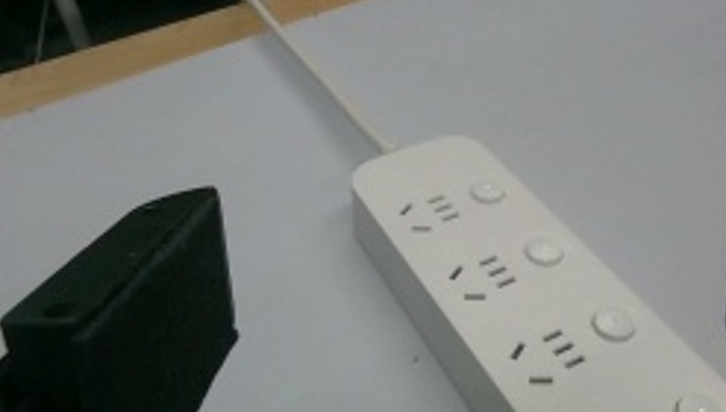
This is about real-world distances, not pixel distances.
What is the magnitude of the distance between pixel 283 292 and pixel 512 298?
0.105 m

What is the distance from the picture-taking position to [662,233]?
292 millimetres

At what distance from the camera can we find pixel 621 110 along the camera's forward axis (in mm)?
375

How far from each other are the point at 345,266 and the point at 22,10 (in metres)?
1.818

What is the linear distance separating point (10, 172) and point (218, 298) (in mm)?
320

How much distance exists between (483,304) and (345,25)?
0.307 m

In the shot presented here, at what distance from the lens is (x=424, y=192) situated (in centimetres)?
28.2

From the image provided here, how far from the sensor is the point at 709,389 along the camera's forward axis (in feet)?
0.635

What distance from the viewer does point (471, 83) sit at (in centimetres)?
40.7

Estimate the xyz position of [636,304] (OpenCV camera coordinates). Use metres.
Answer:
(0.101, 0.036, 0.224)

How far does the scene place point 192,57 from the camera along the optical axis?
45.8cm

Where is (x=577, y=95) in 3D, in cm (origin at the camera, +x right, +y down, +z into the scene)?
(13.4, -6.9, 38.9)

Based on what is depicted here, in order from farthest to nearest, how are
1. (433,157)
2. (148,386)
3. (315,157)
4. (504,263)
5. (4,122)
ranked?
(4,122)
(315,157)
(433,157)
(504,263)
(148,386)

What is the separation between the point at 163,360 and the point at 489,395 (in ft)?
0.497

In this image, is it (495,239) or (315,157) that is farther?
(315,157)

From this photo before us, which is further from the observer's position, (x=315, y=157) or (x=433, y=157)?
(x=315, y=157)

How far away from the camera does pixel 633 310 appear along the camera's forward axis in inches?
8.72

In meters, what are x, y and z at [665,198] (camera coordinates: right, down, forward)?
(0.154, -0.004, 0.311)

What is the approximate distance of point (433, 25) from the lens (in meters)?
0.474

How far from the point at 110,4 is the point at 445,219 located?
207.1 centimetres

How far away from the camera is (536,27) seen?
462mm

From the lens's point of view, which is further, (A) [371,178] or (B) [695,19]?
(B) [695,19]

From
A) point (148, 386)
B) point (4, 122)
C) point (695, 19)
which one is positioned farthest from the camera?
point (695, 19)
